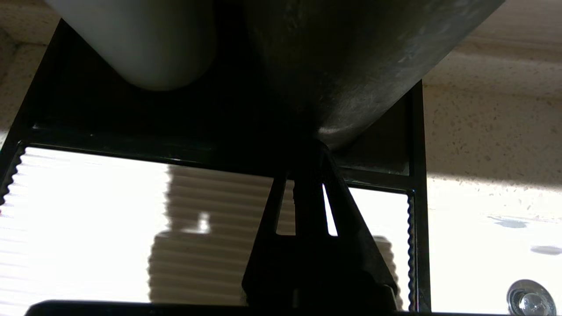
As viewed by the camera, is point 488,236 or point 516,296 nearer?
point 488,236

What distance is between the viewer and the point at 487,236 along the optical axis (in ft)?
0.930

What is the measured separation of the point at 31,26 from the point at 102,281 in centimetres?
22.3

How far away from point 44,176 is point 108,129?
0.037m

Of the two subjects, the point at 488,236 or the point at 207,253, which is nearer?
the point at 207,253

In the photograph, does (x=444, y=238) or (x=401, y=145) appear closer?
(x=401, y=145)

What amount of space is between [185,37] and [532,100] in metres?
0.295

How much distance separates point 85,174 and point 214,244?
75mm

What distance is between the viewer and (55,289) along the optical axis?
0.127 meters

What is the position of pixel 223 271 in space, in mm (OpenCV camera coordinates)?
(-27, 51, 133)

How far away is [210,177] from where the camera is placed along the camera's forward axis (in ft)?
0.480

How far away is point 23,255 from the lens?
0.429 feet

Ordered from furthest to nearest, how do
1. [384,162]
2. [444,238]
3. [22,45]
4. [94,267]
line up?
[444,238] → [22,45] → [384,162] → [94,267]

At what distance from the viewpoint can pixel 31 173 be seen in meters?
0.141

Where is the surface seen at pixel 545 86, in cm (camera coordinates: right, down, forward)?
(22.5, -6.4, 24.0)

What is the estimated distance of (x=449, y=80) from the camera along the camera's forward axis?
245mm

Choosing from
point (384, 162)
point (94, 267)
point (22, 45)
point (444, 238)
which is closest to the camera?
point (94, 267)

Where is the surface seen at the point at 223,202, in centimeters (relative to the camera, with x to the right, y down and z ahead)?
(-2.9, 2.0, 14.3)

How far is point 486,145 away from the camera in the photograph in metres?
0.237

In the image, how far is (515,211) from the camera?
222 millimetres

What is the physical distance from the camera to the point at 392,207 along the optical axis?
0.487 feet

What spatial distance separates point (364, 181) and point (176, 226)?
9.8 centimetres

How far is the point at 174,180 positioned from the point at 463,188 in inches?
8.44
